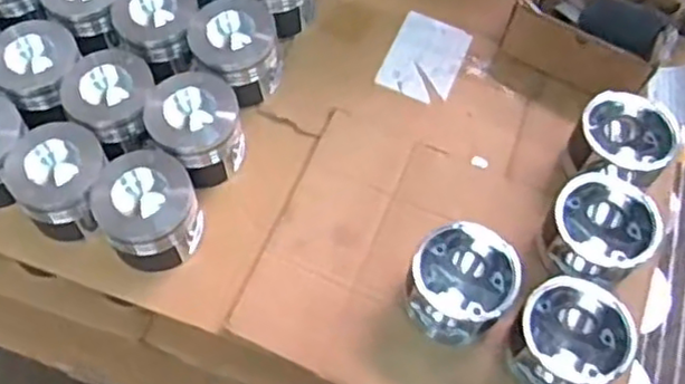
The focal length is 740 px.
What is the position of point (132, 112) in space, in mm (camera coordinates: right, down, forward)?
(-263, -100, 903)

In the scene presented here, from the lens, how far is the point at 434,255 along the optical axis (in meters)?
0.840

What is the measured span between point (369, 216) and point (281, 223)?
10.9 centimetres

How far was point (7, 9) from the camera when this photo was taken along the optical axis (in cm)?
99.3

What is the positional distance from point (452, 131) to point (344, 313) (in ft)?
0.939

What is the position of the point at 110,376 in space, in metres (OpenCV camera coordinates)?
(-0.348, 0.274, 1.089)

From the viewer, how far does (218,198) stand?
36.08 inches

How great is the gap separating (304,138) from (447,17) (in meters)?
0.310

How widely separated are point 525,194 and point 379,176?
0.188 meters

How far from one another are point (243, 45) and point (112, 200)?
0.888ft

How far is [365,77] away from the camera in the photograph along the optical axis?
1.019 meters

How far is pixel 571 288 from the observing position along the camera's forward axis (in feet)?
2.621

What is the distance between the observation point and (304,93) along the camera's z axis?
0.991 metres

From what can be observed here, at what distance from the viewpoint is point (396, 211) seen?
92.2 cm

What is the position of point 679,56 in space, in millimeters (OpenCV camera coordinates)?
(487, -199, 1096)

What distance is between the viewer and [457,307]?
0.783 metres

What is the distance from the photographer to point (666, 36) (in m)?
0.927

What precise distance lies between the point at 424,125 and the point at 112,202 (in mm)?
412
